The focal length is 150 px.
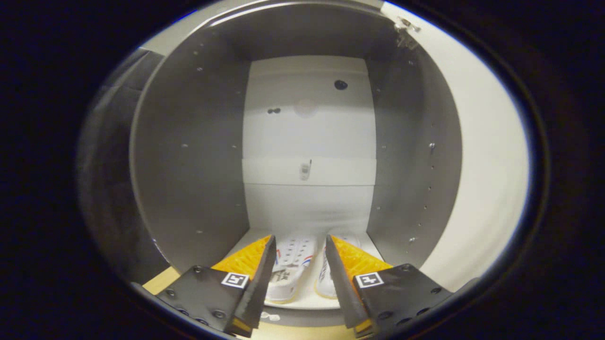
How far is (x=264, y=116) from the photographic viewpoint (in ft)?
1.21

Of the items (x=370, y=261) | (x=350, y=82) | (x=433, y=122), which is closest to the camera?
(x=370, y=261)

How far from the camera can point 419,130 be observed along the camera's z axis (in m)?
0.18

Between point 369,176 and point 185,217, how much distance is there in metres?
0.41

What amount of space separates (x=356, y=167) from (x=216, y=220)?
350 mm

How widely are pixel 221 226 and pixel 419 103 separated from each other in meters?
0.45

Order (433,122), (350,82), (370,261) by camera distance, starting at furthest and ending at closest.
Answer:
(350,82), (433,122), (370,261)

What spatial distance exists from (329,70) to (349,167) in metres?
0.33

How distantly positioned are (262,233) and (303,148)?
288 mm

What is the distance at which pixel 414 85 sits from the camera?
0.518ft

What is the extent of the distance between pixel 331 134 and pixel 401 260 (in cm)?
35.2

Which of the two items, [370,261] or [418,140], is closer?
[370,261]

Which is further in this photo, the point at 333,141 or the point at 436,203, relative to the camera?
the point at 333,141

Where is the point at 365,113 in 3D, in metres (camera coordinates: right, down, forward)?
(0.152, -0.187, 0.352)

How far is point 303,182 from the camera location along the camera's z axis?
38.4cm

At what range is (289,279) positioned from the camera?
7.85 inches

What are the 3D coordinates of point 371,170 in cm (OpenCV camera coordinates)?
(16.3, -1.7, 36.9)

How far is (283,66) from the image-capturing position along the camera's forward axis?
0.34 metres

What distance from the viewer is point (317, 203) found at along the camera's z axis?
391mm

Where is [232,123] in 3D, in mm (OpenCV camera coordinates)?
(-177, -145, 321)

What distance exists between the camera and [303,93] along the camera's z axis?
0.36 m

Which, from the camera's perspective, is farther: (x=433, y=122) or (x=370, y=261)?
(x=433, y=122)

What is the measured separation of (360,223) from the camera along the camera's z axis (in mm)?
393
